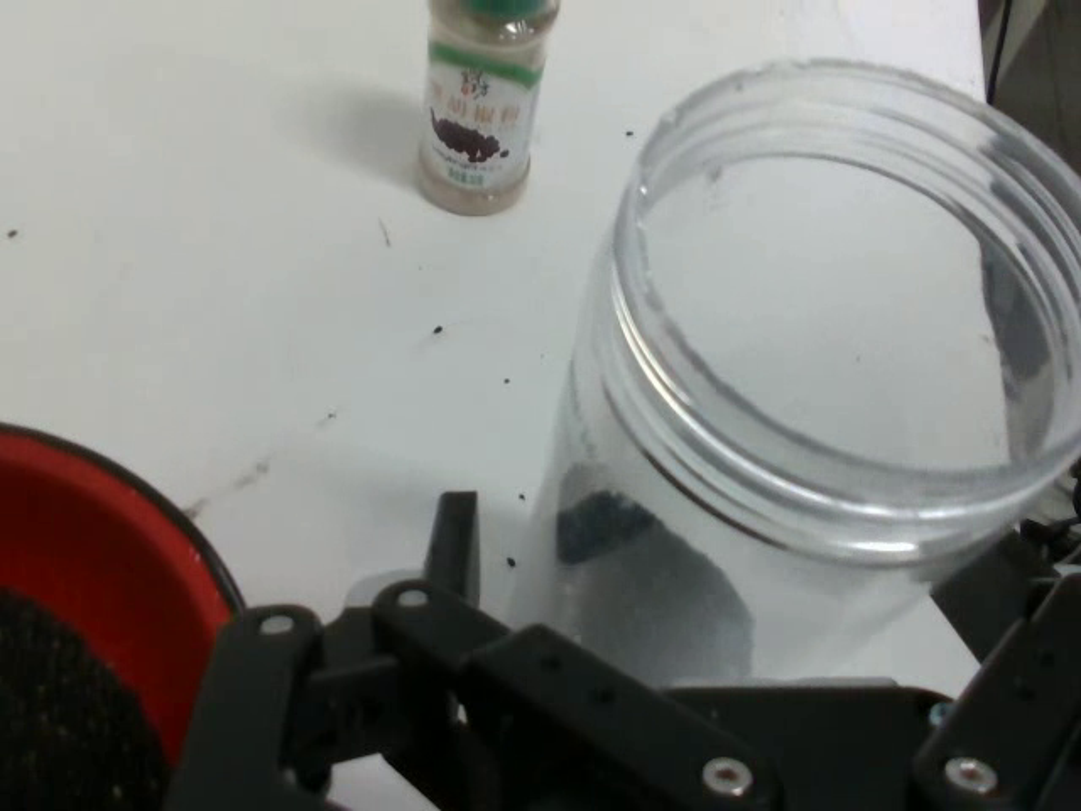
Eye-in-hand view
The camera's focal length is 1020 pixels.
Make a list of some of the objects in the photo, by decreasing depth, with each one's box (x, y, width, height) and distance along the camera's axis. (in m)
- black granular food: [429, 110, 79, 54]; 0.320 m
- black granular food: [0, 588, 167, 223]; 0.237 m
- red bowl: [0, 424, 243, 340]; 0.230 m

